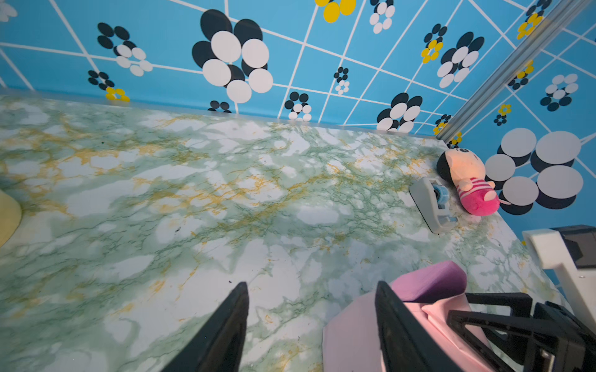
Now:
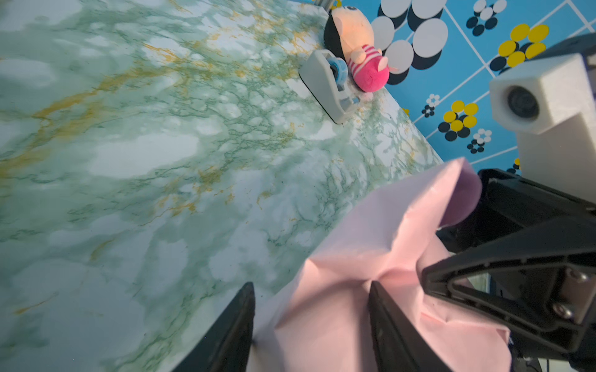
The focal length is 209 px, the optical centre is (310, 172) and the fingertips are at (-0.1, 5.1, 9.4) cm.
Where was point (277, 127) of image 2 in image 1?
[384, 221]
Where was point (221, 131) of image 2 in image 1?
[350, 214]
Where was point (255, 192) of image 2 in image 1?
[361, 256]
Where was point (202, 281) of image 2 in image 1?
[323, 289]
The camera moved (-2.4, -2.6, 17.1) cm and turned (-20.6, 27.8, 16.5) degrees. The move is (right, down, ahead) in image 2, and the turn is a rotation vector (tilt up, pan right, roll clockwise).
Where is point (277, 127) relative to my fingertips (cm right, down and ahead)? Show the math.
Same point in image 1: (384, 221)
Lens distortion: small, but non-square pixels can throw off triangulation
Estimated depth ≈ 29.2 cm
Right of the camera ≈ -4.6 cm
Down from the camera ≈ -5.9 cm
From the fingertips = (right, down, depth) - fingertips = (-4.6, -5.9, 29.2) - (-0.1, 5.1, 9.4) = (-4.5, -11.0, 19.8) cm
Between the fingers? no
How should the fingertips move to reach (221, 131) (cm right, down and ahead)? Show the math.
Same point in image 1: (350, 214)
Lens distortion: small
Without the rotation = (350, 214) rotated by (20.6, -27.8, -16.5) degrees = (246, 139)
Parallax in x = 246 - 221 = 25 px
Pixels from centre = 246 - 310 = -64 px
Depth = (focal length · move right - pixels from centre · move ahead) / parallax = (209 · (-2.4) - (-64) · 17.1) / 25 = (-501.6 - (-1094.4)) / 25 = 592.8 / 25 = 23.7 cm
Right of the camera ≈ -10.2 cm
Down from the camera ≈ -4.4 cm
From the fingertips = (right, down, depth) - fingertips = (-10.2, -4.4, 23.7) - (-0.1, 5.1, 9.4) = (-10.1, -9.5, 14.3) cm
Between the fingers? no
